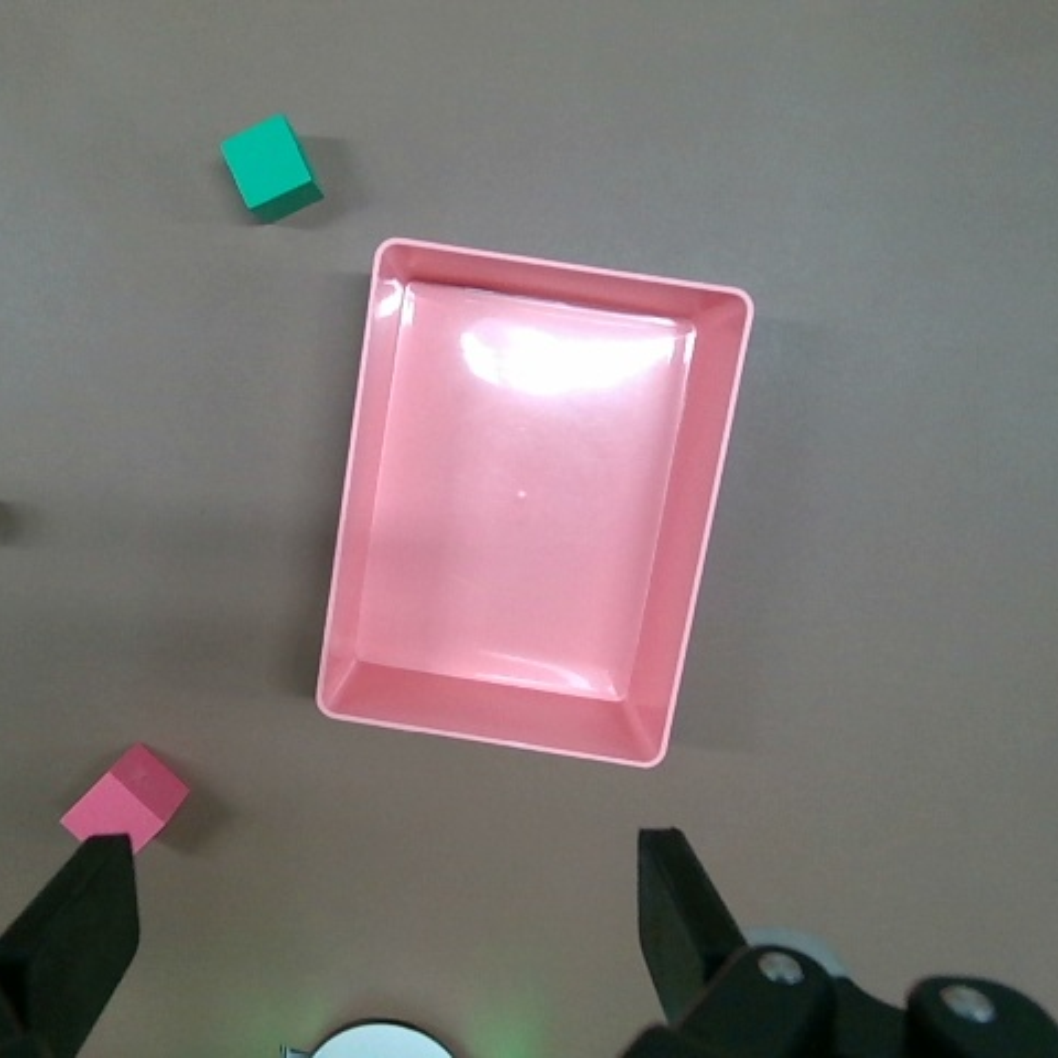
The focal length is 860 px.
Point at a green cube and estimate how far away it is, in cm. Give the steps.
Location: (270, 166)
Edge pixels: (239, 185), (302, 155)
Span in pixels = √((302 - 239)² + (185 - 155)²) = 70 px
Real span ≈ 4.8 cm
Depth = focal length × real span / span in pixels = 860 × 4.8 / 70 = 59.0 cm
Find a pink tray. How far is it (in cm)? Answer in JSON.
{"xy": [543, 402], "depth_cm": 64.3}
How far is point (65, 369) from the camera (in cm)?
65.9
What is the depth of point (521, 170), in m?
0.619
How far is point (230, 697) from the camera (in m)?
0.692
